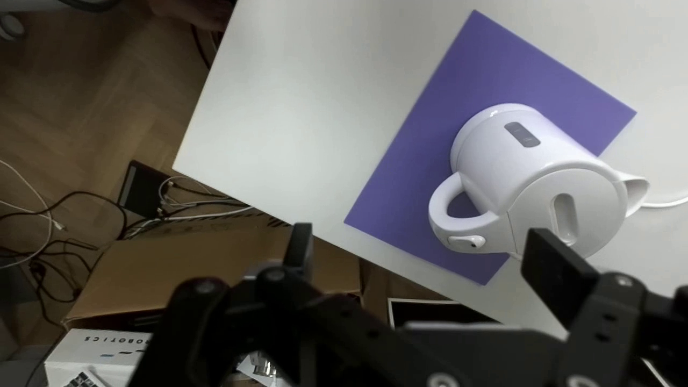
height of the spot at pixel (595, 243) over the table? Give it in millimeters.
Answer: about 182 mm
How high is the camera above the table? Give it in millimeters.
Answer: about 509 mm
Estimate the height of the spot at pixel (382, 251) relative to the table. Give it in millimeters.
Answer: about 0 mm
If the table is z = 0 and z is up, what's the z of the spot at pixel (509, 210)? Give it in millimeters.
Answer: about 178 mm
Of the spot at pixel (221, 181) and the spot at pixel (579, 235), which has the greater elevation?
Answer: the spot at pixel (579, 235)
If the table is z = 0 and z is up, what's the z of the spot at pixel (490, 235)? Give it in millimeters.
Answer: about 175 mm
